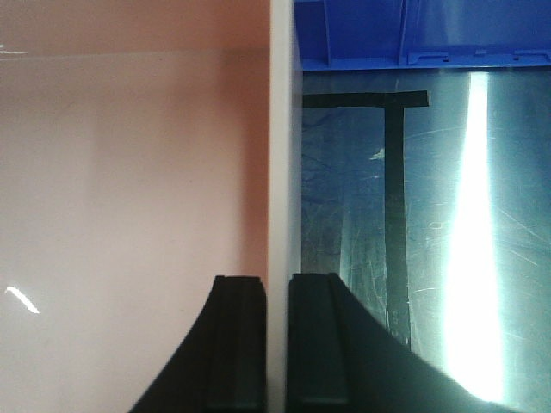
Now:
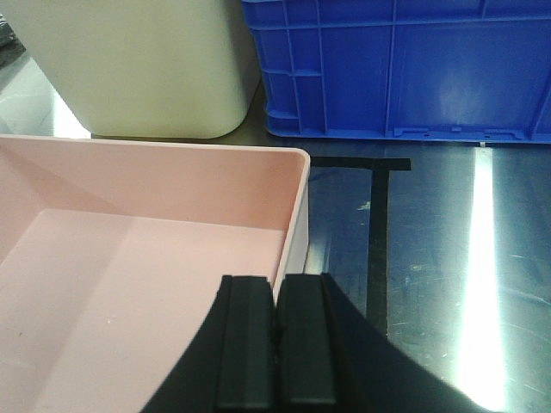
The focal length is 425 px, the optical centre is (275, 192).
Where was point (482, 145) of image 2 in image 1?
[509, 70]
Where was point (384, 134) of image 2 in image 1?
[397, 62]
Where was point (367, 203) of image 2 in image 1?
[380, 151]
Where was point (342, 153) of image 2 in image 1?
[349, 88]
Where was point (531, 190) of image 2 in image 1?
out of view
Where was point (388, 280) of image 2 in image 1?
[408, 241]
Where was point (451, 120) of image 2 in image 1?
[475, 40]
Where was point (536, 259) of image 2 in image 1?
out of view
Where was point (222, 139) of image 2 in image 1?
hidden
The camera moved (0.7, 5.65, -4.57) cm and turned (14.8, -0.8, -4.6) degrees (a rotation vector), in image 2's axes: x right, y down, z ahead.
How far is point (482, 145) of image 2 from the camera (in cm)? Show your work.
Same point in image 1: (509, 70)
Lens distortion: small
Corrected for the turn = (509, 70) rotated by (-14.8, 0.8, 4.6) degrees = (513, 201)
Disparity in y = 201 - 145 = 56 px
Pixels from centre = 201 - 192 = 9 px
Depth = (focal length × move down - pixels from centre × move ahead) / disparity = (425 × 5.65 - 9 × (-4.57)) / 56 = (2401.25 - (-41.13)) / 56 = 2442.38 / 56 = 43.6 cm
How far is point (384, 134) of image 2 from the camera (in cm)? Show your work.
Same point in image 1: (397, 62)
Lens distortion: small
Corrected for the turn = (397, 62) rotated by (-14.8, 0.8, 4.6) degrees = (404, 185)
Disparity in y = 185 - 134 = 51 px
Pixels from centre = 185 - 192 = -7 px
Depth = (focal length × move down - pixels from centre × move ahead) / disparity = (425 × 5.65 - (-7) × (-4.57)) / 51 = (2401.25 - 31.99) / 51 = 2369.26 / 51 = 46.5 cm
